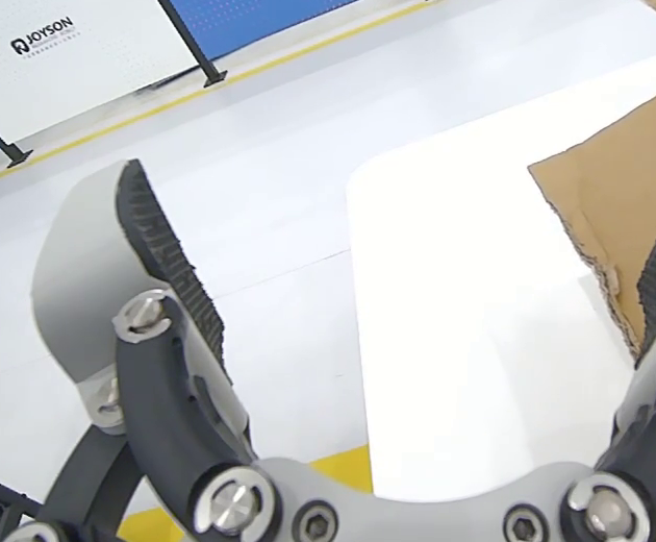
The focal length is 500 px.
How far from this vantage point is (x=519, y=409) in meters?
0.32

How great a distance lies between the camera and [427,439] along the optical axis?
0.34m

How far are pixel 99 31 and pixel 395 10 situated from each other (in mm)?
1603

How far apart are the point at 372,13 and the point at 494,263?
270.1 centimetres

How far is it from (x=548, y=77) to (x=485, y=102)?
24.9 cm

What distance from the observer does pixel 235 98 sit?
2.55 m

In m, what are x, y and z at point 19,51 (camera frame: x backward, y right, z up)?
(-2.737, -1.667, 1.168)

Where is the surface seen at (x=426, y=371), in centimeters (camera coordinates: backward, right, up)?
(-36.9, 7.1, -7.2)

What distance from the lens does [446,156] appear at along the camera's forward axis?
0.51 metres

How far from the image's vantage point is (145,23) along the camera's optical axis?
2654 mm

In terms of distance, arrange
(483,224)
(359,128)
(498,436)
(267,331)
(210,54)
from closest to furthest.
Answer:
(498,436) < (483,224) < (267,331) < (359,128) < (210,54)

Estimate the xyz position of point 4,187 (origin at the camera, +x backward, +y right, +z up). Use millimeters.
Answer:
(-2964, -1781, 468)

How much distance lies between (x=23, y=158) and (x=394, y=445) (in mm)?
3397

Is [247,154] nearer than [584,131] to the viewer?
No

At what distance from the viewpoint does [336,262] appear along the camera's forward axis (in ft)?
5.04

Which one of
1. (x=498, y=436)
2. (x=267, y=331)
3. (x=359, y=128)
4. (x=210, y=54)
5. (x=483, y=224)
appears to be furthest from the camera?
(x=210, y=54)

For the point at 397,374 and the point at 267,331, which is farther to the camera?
the point at 267,331

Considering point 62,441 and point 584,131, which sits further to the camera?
point 62,441

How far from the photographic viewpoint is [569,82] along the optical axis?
156.3 centimetres

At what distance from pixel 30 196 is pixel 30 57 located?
776mm

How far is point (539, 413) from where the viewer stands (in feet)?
1.03

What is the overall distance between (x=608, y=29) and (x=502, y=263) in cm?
182.4

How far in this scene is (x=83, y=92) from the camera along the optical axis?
9.569ft
